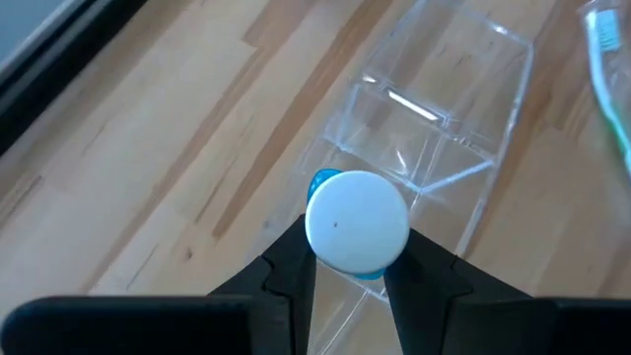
Prompt: Planning a pinch grasp: is the small blue bottle narrower than the 10 mm finger gap?
(A) No
(B) Yes
Response: (A) No

